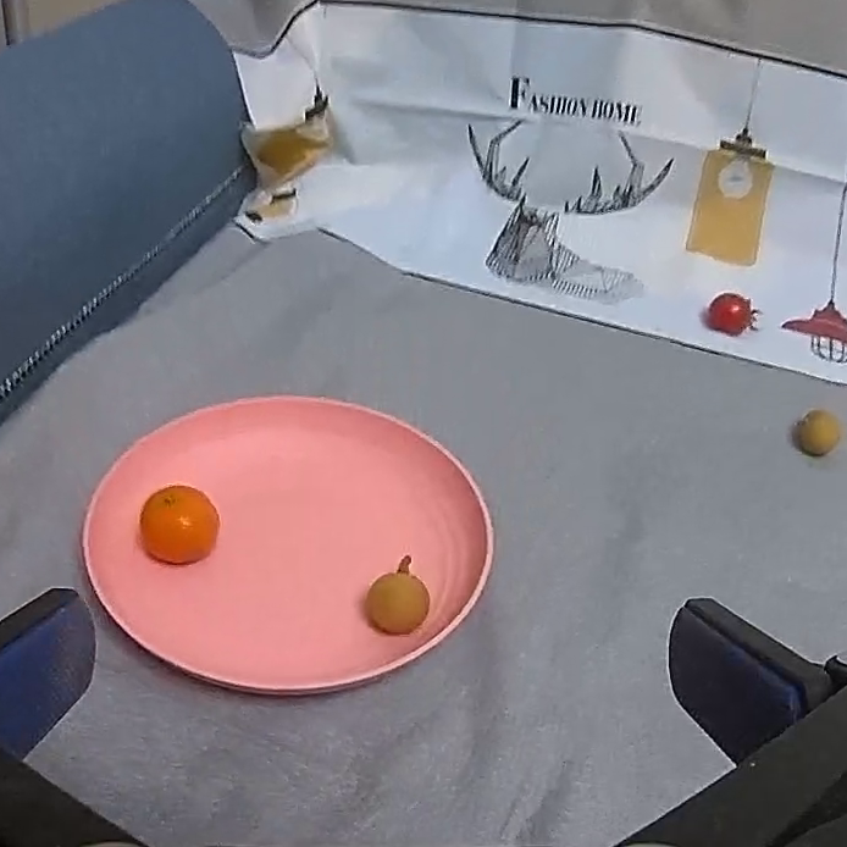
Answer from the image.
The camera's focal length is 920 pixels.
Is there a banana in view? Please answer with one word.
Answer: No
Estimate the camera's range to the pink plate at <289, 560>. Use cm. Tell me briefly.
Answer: Maybe 44.5 centimeters.
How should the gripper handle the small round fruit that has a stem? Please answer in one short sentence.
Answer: It should close gently around the sides of the fruit, avoiding the stem and using light pressure to prevent bruising.
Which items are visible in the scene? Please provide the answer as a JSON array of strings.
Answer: ["pink plate", "orange citrus fruit", "round yellowish-brown fruit with a stem", "round yellowish-brown fruit", "small round red fruit", "grey cloth", "blue-grey rolled or padded object", "white printed sheet with a deer design", "gripper fingers"]
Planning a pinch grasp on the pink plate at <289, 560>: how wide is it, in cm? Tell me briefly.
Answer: Close to 19.9 centimeters.
